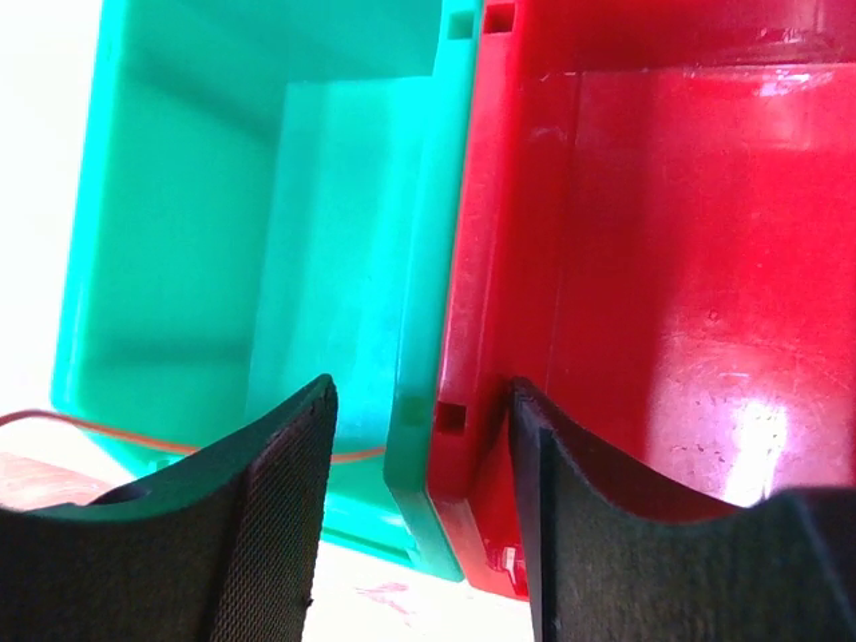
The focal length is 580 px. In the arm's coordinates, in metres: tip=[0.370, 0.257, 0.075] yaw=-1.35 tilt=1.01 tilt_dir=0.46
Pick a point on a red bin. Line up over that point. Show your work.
Red bin: pixel (741, 266)
Going straight down, the gripper lands at: (423, 393)
Gap right in the image ≈ 0.082 m
Gap up in the image ≈ 0.038 m
Image right, in the arm's axes = (cos(yaw), sin(yaw)) = (cos(-1.35), sin(-1.35)) = (0.219, -0.976)
Image up, in the arm's axes = (-sin(yaw), cos(yaw)) = (0.976, 0.219)
Move = gap right · image right + gap up · image up = 0.082 · (0.219, -0.976) + 0.038 · (0.976, 0.219) = (0.055, -0.072) m
Goal = tip + move = (0.370, 0.257) + (0.055, -0.072) = (0.425, 0.185) m
Distance to move = √(0.055² + (-0.072)²) = 0.091 m
Lined up already (within 0.02 m)? 0.091 ≥ 0.02, so no
